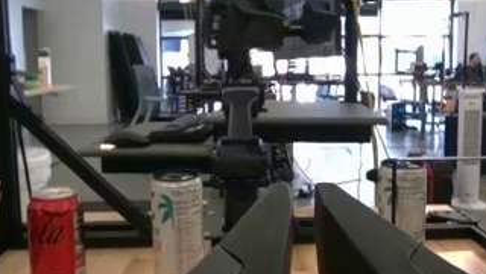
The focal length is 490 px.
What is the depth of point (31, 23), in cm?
518.9
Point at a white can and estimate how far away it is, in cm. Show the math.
Location: (175, 187)
Edge pixels: (154, 232), (202, 229)
Size in pixels = √((202 - 154)² + (232 - 229)²) = 48 px
Actual size ≈ 5.4 cm
Distance = focal length × actual size / size in pixels = 490 × 5.4 / 48 = 55.1 cm
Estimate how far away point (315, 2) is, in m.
0.632
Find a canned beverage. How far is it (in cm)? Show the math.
Location: (56, 250)
Edge pixels: (28, 242), (81, 240)
Size in pixels = √((81 - 28)² + (242 - 240)²) = 53 px
Actual size ≈ 6.1 cm
Distance = focal length × actual size / size in pixels = 490 × 6.1 / 53 = 56.4 cm
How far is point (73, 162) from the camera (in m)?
0.741
